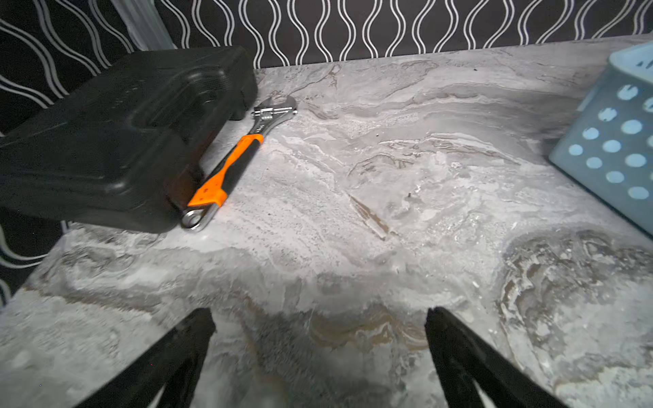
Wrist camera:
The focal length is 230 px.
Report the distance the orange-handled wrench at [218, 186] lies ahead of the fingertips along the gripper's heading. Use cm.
Approximately 13.1 cm
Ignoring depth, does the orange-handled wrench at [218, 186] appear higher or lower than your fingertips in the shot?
Higher
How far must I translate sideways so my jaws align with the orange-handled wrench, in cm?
Left 9.6 cm
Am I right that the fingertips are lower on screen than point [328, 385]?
No
